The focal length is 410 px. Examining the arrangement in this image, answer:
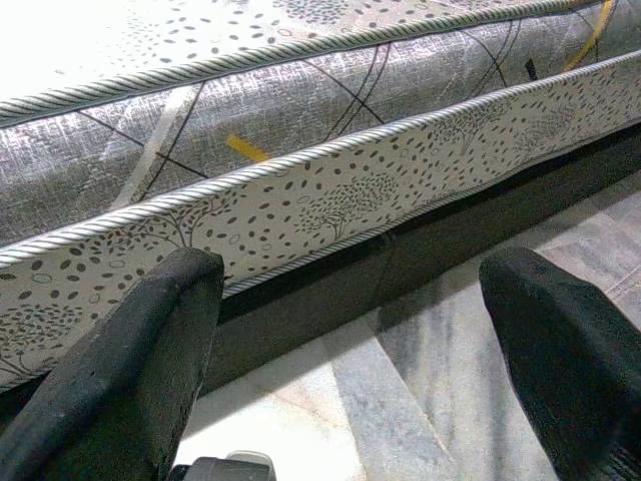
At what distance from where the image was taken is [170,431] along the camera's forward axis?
2.92 inches

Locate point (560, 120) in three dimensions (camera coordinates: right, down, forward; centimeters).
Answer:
(27.6, -13.6, 46.8)

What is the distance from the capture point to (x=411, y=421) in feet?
1.817

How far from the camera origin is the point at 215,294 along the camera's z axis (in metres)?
0.097

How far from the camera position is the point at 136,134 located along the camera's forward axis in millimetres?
228

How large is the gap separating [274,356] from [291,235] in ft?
0.875

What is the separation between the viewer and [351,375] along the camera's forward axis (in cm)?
57.9

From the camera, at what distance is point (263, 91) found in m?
0.256

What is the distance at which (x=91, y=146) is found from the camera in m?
0.220

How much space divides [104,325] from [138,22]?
278 millimetres

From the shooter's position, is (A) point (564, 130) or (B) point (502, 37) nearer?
(B) point (502, 37)

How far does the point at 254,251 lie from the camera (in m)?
0.339

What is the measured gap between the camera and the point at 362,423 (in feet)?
1.781

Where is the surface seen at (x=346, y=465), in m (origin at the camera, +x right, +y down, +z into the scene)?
(0.030, 0.286, 0.511)

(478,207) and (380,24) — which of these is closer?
(380,24)

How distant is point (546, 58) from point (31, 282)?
0.449 metres

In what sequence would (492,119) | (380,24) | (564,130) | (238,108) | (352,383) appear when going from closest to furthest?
(238,108) → (380,24) → (492,119) → (564,130) → (352,383)

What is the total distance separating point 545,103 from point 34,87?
0.437 m

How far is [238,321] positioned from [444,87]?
278 millimetres

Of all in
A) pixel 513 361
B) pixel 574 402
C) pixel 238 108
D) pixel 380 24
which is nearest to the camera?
pixel 574 402

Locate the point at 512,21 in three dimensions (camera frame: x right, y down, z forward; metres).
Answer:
(0.161, -0.183, 0.341)

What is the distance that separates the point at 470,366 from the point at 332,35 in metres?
0.517
